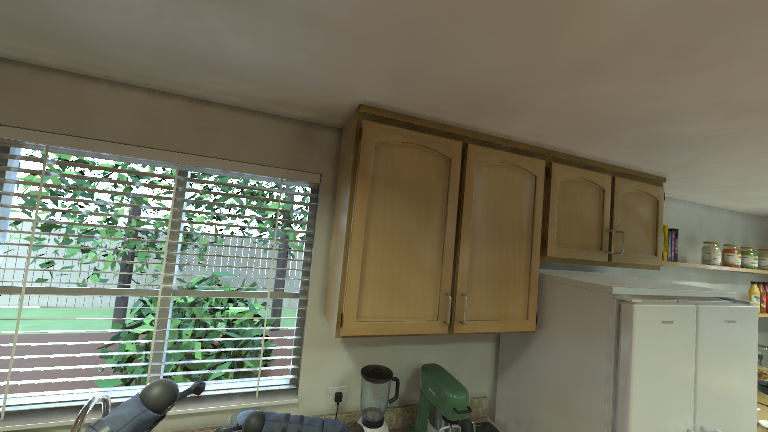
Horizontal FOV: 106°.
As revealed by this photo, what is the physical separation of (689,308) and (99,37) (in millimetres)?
2335

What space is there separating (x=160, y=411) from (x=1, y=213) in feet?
3.883

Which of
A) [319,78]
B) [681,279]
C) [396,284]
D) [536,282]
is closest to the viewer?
[319,78]

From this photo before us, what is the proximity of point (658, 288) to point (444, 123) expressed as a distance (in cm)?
117.5

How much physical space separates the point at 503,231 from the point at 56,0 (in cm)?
166.1

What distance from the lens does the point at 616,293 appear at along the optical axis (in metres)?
1.169

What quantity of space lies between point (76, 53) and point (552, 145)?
1.936m

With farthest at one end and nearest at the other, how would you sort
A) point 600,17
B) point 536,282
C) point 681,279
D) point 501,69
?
point 681,279 > point 536,282 > point 501,69 > point 600,17

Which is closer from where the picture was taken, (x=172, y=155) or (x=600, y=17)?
(x=600, y=17)

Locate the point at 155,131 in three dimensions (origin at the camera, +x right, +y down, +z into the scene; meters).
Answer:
(-0.951, -0.352, 1.212)

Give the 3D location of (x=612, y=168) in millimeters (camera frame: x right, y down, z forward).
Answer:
(1284, -267, 1636)

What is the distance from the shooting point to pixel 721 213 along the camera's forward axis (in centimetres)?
258.4

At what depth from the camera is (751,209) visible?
2.534 meters

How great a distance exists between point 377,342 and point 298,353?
0.394 meters

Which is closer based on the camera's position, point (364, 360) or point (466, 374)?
point (364, 360)

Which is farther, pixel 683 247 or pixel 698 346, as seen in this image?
pixel 683 247

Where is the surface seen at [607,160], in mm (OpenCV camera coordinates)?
(1216, -302, 1584)

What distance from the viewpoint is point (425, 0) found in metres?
0.631

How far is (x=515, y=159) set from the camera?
140.5 cm

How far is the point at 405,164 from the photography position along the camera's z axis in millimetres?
1226

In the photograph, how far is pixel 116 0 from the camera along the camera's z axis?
0.719 m

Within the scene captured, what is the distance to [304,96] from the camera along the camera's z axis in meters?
1.151

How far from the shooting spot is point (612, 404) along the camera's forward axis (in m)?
1.127
